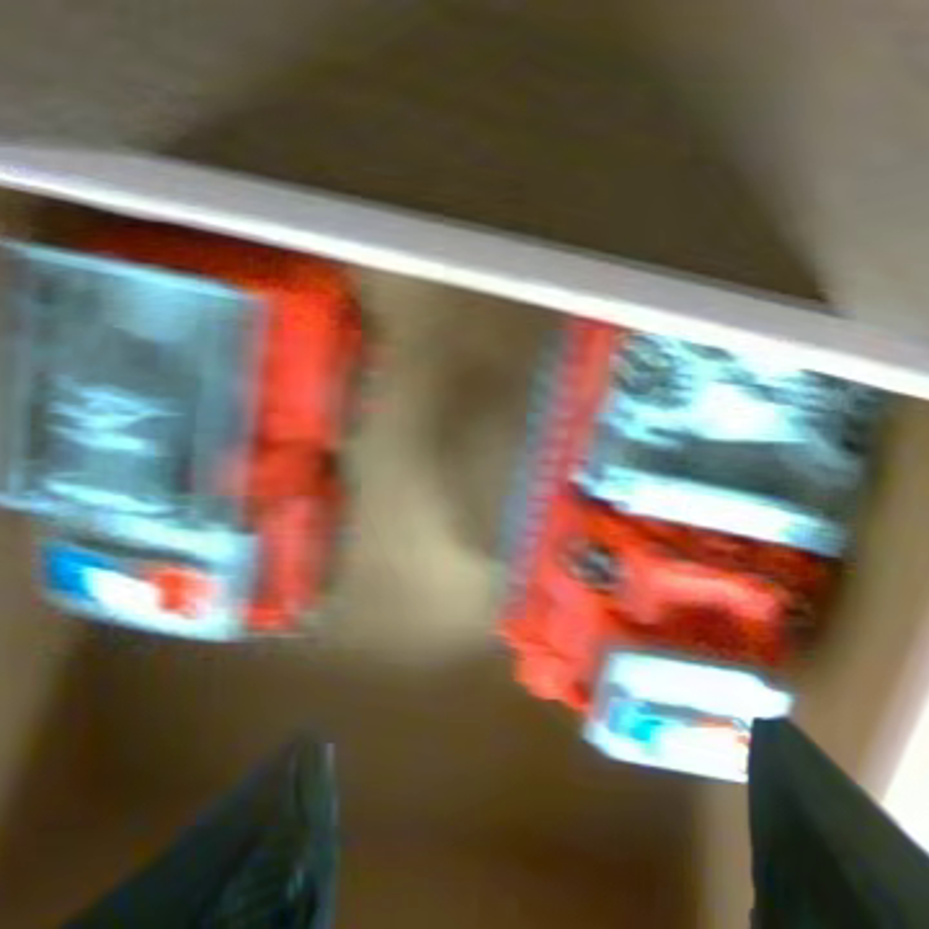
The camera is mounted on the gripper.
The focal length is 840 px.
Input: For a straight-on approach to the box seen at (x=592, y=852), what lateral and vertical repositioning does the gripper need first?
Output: 2.3 centimetres right, then 15.8 centimetres down
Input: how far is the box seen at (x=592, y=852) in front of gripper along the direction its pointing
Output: ~12.3 centimetres
